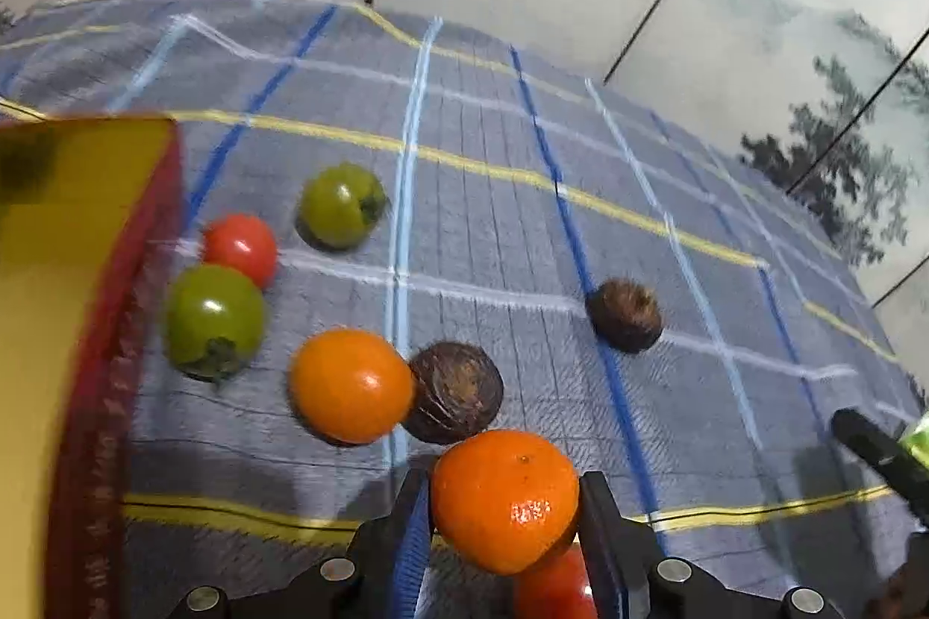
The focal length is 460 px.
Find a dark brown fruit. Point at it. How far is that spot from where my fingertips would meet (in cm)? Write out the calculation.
Where the fingertips would meet: pixel (501, 482), depth ≈ 13.1 cm
Dark brown fruit: pixel (623, 311), depth ≈ 21.5 cm
Forward = object depth - fingertip depth = 21.5 - 13.1 = 8.4 cm
Right of the fingertips ≈ 5.9 cm
Down from the fingertips ≈ -6.0 cm
Straight-line distance = √(forward² + right² + down²) = √(8.4² + 5.9² + (-6.0)²) = 11.9 cm
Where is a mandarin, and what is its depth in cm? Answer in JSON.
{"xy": [503, 489], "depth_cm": 10.3}
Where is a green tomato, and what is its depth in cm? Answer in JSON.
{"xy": [213, 307], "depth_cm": 11.8}
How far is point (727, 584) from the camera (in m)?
0.174
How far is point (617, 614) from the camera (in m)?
0.069
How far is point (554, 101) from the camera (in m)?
0.398
